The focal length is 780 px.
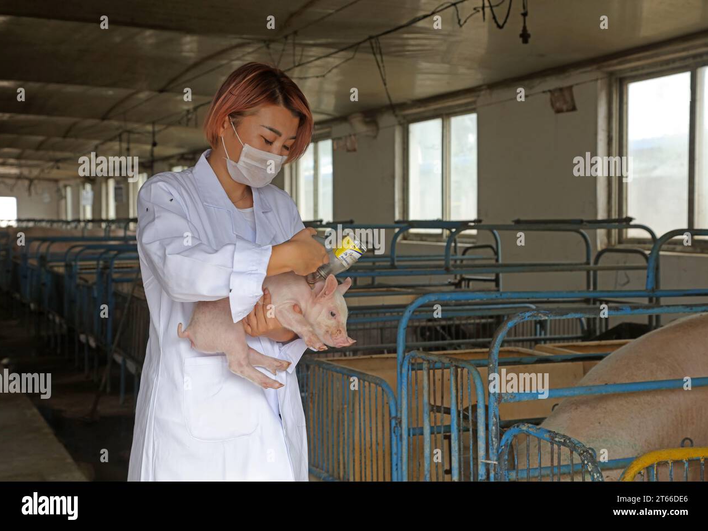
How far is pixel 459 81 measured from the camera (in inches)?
349

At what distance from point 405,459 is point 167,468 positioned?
52.6 inches

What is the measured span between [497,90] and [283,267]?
26.5 ft

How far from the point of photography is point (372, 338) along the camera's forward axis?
551cm

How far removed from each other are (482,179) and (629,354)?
6716 mm

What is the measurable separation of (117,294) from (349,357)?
127 inches

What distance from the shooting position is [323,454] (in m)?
3.20

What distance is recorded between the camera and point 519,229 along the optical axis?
15.9 ft

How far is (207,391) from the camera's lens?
1.44 m

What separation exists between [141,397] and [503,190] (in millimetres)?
7630

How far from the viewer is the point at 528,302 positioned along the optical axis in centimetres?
521

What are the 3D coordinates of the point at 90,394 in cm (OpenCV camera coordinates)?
(-216, 106, 642)

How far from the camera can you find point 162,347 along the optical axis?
1.48m

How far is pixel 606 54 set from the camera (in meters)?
7.24

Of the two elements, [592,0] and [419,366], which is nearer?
[419,366]

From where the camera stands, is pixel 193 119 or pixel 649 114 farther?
pixel 193 119

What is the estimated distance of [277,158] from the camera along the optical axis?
1447 millimetres

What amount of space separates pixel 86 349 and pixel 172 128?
24.7ft

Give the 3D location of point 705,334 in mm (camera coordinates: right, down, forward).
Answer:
(1174, 231, 2614)

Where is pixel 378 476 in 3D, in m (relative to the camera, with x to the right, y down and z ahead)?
(0.09, 0.79, 2.95)
